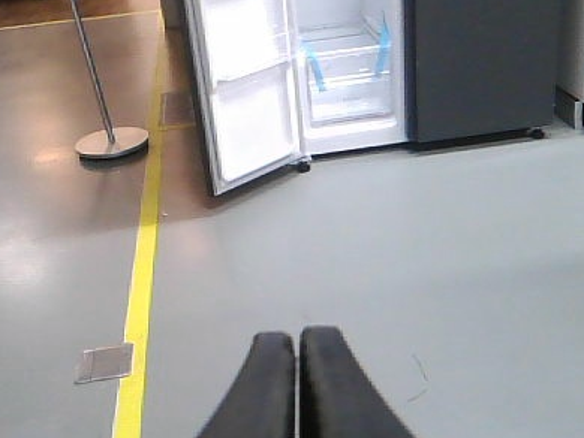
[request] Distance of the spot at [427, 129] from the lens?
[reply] 237.7 centimeters
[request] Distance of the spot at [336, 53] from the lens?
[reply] 233.3 centimeters
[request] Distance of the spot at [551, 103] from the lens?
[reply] 241.3 centimeters
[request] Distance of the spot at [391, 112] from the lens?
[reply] 244.7 centimeters
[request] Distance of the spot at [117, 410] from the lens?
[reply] 147.0 centimeters
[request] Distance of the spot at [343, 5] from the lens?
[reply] 261.9 centimeters
